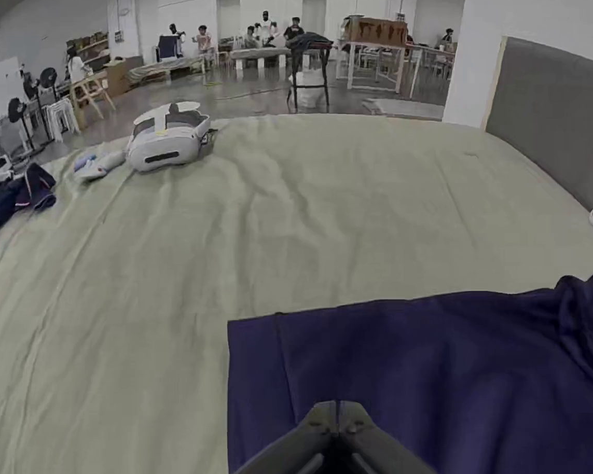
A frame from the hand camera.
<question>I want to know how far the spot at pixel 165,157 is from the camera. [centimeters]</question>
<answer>58.4 centimeters</answer>
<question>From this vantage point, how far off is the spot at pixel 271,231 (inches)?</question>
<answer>15.8 inches</answer>
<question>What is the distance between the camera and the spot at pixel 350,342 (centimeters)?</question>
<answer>25.5 centimeters</answer>
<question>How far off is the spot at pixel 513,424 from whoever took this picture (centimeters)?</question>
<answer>17.3 centimeters</answer>
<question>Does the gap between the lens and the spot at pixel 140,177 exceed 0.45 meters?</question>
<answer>yes</answer>
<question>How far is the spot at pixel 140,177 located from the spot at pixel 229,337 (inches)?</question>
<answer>18.4 inches</answer>
